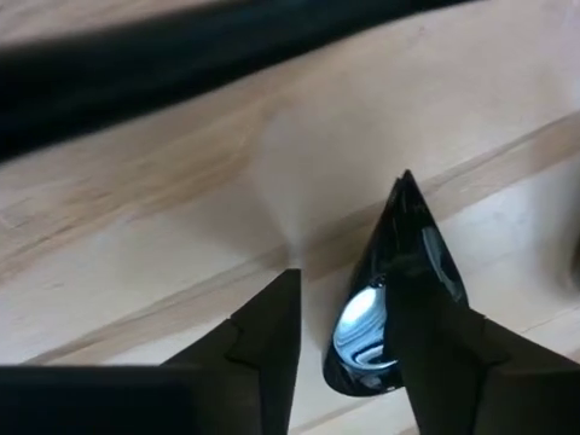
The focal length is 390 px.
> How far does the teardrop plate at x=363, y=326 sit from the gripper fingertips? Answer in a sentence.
Measured from the fingertips, the teardrop plate at x=363, y=326 is 1.3 centimeters away.
